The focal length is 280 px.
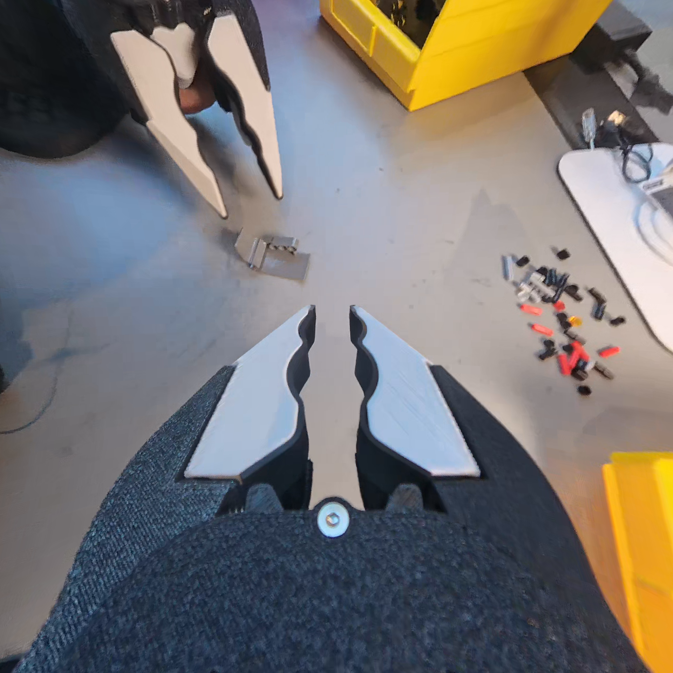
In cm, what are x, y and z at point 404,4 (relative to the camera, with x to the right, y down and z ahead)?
(7.1, -34.9, 29.7)

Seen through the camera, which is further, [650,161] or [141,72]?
[650,161]

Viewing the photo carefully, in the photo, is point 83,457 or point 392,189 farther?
point 392,189

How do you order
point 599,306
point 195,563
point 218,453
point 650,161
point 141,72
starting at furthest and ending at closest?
point 650,161, point 599,306, point 141,72, point 218,453, point 195,563

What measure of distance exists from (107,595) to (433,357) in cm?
20.3

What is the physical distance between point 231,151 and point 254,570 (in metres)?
0.31

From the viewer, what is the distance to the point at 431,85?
0.28 m

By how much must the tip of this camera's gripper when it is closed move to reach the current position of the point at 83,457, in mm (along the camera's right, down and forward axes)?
(-156, 89, 22)

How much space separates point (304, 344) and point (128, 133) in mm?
303

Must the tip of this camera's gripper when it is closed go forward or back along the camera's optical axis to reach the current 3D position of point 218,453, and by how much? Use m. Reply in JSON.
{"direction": "back", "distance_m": 0.086}

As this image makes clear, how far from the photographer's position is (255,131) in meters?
0.19

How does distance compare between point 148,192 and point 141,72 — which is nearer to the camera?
point 141,72

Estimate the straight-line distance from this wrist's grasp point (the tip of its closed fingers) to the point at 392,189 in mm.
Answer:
175

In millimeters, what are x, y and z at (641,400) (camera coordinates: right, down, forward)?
(234, 49, 216)

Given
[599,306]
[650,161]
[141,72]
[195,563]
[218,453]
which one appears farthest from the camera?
[650,161]

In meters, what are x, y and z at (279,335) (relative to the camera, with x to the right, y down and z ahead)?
(-0.022, 0.000, 0.110)

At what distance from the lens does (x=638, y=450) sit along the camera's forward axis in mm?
203

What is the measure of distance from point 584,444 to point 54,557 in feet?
1.12

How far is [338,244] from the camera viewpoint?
0.789ft

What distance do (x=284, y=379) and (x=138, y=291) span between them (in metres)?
0.19

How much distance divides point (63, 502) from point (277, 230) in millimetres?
230

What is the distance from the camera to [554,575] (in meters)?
0.05

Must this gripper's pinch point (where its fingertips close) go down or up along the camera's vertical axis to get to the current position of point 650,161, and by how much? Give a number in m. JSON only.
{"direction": "up", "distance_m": 0.171}

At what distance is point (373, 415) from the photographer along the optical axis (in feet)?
0.25

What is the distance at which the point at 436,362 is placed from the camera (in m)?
0.21

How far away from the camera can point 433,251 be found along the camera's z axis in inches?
9.68

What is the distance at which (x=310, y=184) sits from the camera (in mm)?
259
